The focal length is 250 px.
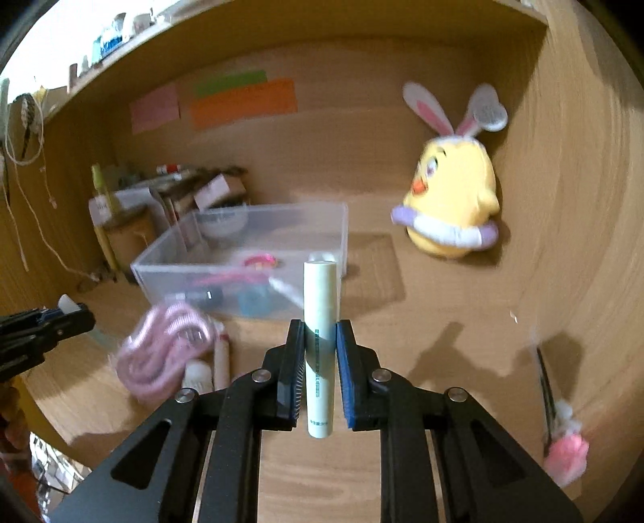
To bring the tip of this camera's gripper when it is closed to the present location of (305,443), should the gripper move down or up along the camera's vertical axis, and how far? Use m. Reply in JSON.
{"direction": "down", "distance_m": 0.099}

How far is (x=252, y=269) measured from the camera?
22.6cm

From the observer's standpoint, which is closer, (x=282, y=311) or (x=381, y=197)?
(x=282, y=311)

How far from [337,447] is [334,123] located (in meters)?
0.435

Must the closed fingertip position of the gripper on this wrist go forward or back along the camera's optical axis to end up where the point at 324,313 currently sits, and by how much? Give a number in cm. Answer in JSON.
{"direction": "back", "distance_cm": 2.3}

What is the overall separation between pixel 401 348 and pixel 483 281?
6.77 inches

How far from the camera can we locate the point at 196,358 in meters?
0.212

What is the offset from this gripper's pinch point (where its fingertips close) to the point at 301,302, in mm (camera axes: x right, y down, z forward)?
(-17, -2, 114)

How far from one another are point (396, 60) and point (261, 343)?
0.458m

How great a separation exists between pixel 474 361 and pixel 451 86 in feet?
1.351

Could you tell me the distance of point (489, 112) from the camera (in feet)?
0.757

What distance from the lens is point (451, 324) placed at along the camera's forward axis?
0.239 meters

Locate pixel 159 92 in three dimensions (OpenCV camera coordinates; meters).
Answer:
(-0.324, -0.361, 0.337)

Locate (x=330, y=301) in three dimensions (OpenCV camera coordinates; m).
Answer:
(0.006, 0.015, 0.107)

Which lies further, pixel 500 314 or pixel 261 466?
pixel 500 314

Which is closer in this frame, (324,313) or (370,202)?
(324,313)

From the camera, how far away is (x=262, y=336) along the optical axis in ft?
0.831

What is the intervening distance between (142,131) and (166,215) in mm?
246

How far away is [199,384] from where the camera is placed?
17.7 centimetres

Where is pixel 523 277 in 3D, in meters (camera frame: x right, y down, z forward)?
(0.263, 0.013, 0.238)

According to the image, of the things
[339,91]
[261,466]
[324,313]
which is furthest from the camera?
[339,91]

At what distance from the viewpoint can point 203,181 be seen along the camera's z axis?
37.2 cm

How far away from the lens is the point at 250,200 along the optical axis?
464 mm

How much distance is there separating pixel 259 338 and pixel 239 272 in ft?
0.247

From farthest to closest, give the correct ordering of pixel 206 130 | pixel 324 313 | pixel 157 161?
pixel 157 161, pixel 206 130, pixel 324 313

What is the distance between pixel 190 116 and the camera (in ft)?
1.223

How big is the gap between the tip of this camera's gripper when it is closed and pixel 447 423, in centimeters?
8.4
